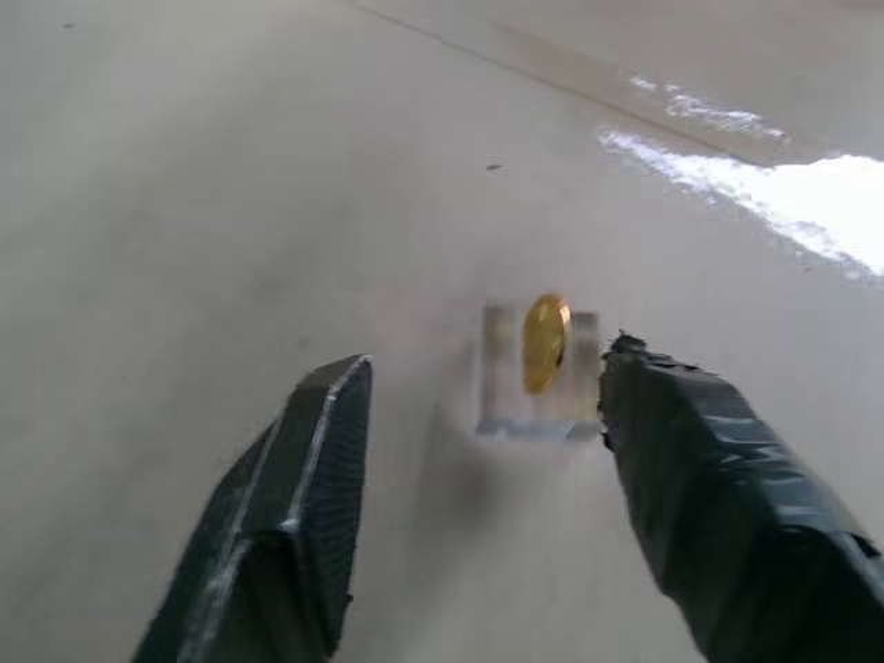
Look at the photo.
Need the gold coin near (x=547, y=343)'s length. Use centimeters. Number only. 2.1
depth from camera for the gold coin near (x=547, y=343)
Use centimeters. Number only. 11.7
